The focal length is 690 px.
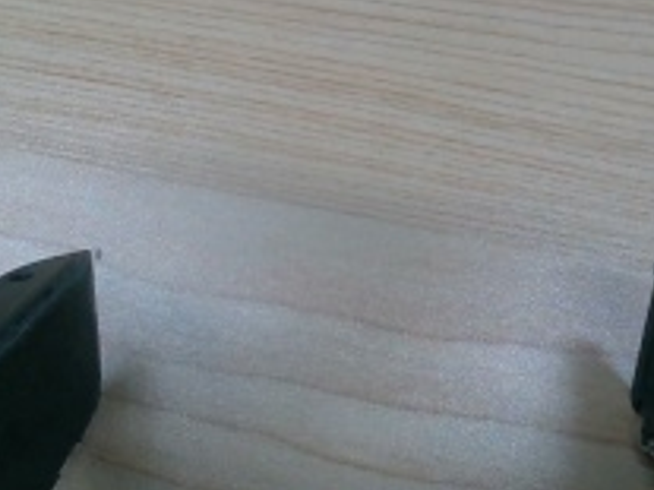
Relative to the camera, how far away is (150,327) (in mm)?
105

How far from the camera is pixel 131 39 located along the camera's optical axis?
13.5 centimetres

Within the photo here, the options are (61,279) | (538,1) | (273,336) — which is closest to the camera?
(61,279)

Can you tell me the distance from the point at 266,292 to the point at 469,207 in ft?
0.123

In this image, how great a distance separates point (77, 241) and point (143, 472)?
4.0cm

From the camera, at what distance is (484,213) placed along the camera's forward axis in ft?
0.384

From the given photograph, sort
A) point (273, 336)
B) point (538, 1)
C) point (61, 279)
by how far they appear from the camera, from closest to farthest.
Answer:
1. point (61, 279)
2. point (273, 336)
3. point (538, 1)

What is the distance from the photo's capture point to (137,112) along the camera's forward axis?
126mm

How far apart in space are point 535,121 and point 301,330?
0.194ft

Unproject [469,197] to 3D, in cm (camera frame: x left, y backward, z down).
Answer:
(-2.4, -11.8, -0.8)

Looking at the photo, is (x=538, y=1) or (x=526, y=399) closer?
(x=526, y=399)

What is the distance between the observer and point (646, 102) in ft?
0.428

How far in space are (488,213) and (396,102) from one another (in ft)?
0.091

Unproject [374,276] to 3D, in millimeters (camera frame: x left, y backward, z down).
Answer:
(-8, -111, 5)

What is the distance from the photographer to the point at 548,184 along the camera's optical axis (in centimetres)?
12.0

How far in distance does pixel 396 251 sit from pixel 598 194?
37mm

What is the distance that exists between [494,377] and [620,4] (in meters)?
0.087

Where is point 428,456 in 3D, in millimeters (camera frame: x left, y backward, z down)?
(-14, -97, 30)

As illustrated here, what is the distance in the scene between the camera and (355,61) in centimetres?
13.3

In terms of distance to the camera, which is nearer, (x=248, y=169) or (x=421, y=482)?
(x=421, y=482)

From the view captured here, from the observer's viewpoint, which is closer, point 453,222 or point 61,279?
point 61,279

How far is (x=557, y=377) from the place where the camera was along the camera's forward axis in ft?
0.338

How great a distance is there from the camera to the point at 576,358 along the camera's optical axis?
10.5cm
